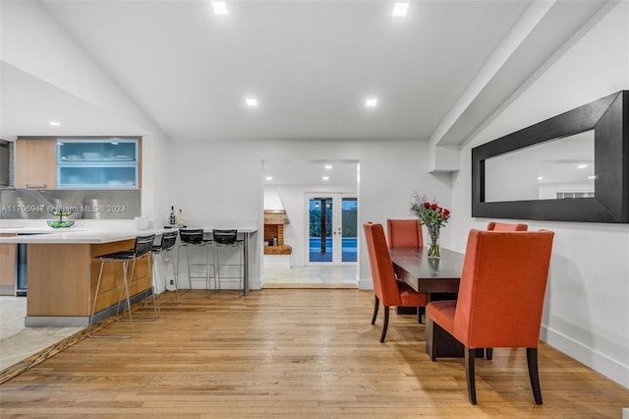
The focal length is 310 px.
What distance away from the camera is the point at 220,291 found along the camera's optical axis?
485 centimetres

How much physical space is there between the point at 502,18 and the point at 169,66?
3.20 metres

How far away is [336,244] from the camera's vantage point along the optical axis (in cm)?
768

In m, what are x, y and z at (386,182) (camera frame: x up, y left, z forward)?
(0.44, -1.18, 5.05)

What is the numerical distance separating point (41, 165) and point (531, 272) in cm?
612

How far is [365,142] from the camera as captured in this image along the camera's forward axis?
16.6 feet

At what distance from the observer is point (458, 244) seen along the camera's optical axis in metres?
4.80

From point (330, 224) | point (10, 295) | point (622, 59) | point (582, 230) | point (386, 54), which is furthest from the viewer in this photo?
point (330, 224)

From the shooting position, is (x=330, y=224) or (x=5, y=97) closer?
(x=5, y=97)

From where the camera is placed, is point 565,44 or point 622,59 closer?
point 622,59

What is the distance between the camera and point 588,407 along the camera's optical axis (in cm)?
193

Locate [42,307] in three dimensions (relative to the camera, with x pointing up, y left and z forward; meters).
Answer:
(-1.02, 2.83, 3.23)

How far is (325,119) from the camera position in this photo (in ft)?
14.3

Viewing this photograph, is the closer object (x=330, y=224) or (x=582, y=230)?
(x=582, y=230)

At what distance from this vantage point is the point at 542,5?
7.51 ft

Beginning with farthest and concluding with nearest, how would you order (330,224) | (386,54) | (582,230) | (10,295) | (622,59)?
1. (330,224)
2. (10,295)
3. (386,54)
4. (582,230)
5. (622,59)

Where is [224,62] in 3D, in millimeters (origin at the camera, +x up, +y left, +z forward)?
(1545, 946, 3262)

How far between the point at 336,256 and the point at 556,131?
5.52m

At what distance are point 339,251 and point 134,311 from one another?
480 centimetres

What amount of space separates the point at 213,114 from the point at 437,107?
300 centimetres

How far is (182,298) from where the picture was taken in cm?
444

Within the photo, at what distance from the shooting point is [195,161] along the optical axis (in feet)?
16.6

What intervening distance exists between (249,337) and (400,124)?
344cm
